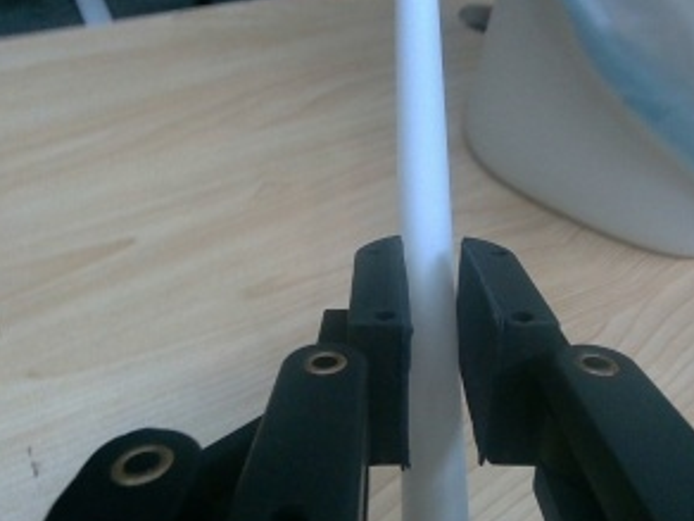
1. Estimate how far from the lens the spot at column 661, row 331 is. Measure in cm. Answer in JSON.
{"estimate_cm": 24.7}
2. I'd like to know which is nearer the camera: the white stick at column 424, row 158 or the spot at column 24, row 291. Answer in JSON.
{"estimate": "white stick at column 424, row 158"}
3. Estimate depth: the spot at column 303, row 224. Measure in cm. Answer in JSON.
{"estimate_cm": 27.1}
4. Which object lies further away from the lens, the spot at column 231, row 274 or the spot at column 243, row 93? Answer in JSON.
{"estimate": "spot at column 243, row 93"}
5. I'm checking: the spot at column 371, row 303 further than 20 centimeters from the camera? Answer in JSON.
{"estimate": false}
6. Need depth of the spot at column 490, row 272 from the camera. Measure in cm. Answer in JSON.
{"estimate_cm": 8.9}
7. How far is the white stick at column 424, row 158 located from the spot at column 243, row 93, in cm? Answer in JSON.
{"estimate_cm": 24.5}
